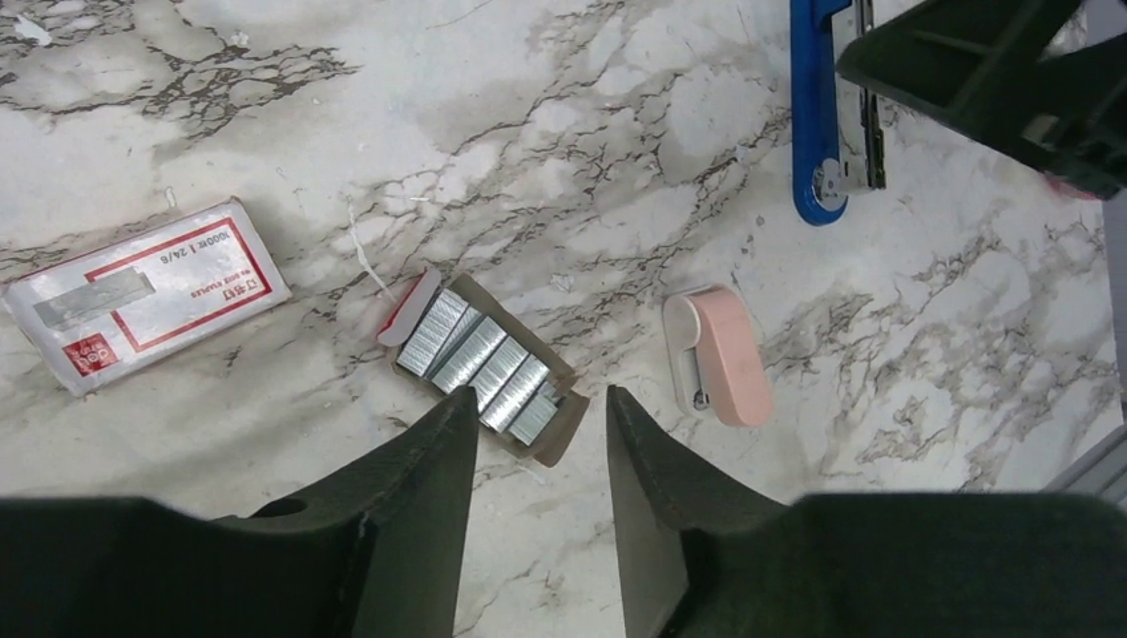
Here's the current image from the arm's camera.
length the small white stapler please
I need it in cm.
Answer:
6.3 cm
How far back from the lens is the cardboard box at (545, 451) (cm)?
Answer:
24.4 cm
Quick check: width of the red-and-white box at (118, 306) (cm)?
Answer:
3.6 cm
